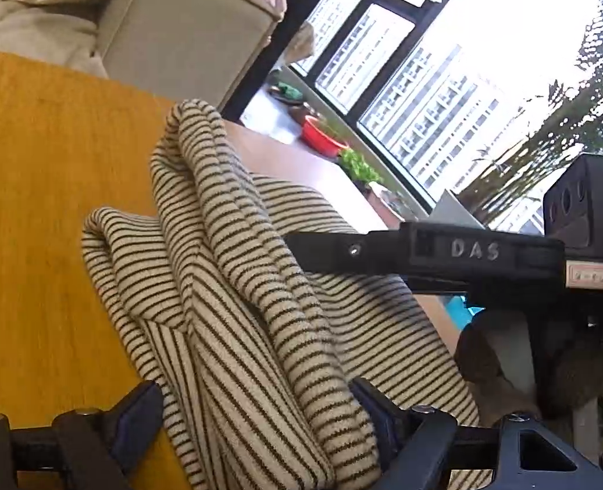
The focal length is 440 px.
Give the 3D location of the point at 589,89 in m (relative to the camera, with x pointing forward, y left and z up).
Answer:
(1.534, -1.295, 0.715)

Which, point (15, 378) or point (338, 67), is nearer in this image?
point (15, 378)

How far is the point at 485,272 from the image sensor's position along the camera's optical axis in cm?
14.5

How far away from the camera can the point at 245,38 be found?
642mm

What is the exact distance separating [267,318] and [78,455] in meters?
0.070

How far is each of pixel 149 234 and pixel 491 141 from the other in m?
2.436

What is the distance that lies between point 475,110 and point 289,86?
1451 mm

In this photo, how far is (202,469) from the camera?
0.122m

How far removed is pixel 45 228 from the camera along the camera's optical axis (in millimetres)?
179

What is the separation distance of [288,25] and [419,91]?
165.0cm

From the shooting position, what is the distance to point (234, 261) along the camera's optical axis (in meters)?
0.133

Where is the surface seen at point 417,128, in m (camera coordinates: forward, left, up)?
(2.624, -0.742, 0.742)

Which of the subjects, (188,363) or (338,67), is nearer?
(188,363)

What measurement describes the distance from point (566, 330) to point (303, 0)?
1.242m

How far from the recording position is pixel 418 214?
2.352 meters

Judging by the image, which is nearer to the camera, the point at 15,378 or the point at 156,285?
the point at 15,378

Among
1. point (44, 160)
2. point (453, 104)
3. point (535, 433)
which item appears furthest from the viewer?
point (453, 104)

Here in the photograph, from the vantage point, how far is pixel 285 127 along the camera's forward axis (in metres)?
2.660

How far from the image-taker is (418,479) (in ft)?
0.230

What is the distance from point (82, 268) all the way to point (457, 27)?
2.826 metres

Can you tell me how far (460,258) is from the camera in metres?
0.147

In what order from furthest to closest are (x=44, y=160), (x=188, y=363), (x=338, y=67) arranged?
1. (x=338, y=67)
2. (x=44, y=160)
3. (x=188, y=363)

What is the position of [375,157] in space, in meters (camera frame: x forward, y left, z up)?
(2.651, -0.463, 0.547)
